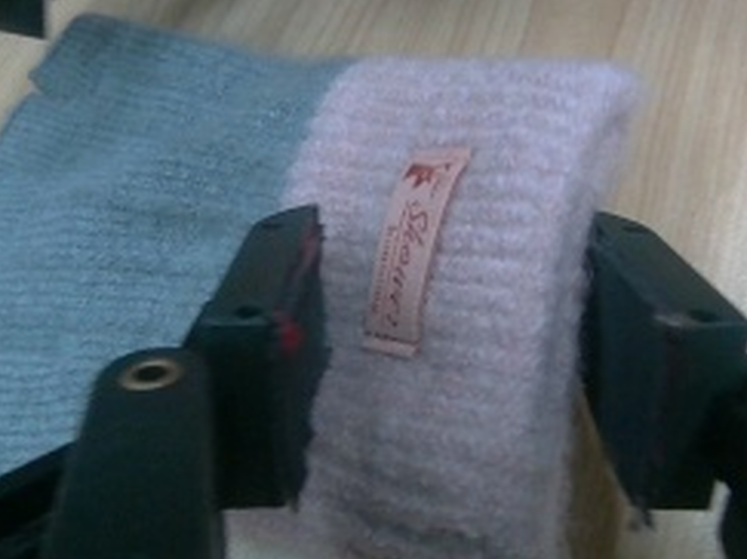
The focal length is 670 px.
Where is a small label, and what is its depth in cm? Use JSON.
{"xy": [422, 191], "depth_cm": 10.0}
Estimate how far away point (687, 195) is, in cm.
12.3
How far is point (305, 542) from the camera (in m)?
0.098
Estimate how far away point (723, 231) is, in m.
0.118
